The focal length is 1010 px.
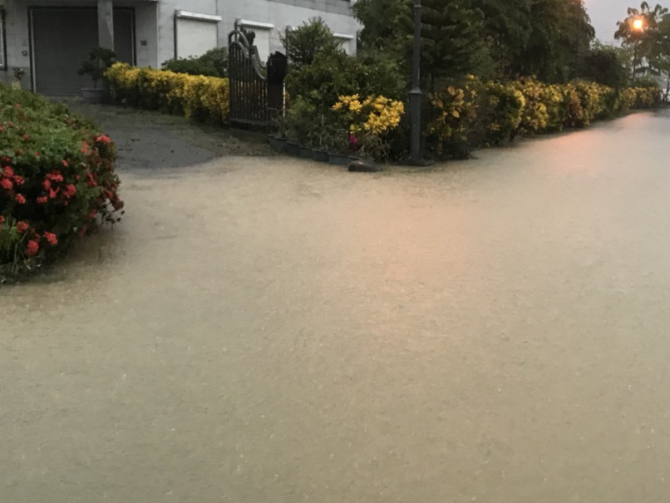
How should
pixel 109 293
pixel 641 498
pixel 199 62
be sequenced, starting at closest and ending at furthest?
1. pixel 641 498
2. pixel 109 293
3. pixel 199 62

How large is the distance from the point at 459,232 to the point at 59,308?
4.39 metres

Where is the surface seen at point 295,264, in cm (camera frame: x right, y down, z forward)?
(-31, 11, 800)

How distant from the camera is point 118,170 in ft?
42.5

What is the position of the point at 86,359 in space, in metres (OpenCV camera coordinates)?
(-1.32, 0.58, 5.48)

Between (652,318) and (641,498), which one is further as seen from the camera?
(652,318)

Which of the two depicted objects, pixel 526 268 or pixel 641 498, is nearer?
pixel 641 498

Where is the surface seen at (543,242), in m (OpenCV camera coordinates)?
(1.93, -0.09, 9.27)

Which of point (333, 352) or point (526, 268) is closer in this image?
point (333, 352)

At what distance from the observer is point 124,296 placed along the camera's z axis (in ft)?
22.4

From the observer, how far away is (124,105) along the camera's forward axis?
24.7 meters

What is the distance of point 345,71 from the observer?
16.2 meters

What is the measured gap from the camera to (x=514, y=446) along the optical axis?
13.9 ft

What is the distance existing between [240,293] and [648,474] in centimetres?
367

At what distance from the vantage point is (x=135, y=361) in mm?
5446

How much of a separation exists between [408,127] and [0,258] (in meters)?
9.81

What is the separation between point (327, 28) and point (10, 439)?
1948 cm

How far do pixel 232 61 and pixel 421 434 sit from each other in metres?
14.6

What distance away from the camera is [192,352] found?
221 inches

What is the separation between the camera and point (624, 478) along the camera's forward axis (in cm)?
388

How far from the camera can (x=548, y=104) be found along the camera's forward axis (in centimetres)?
2558

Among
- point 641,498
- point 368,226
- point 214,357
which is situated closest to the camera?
point 641,498

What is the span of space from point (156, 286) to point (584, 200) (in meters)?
6.80
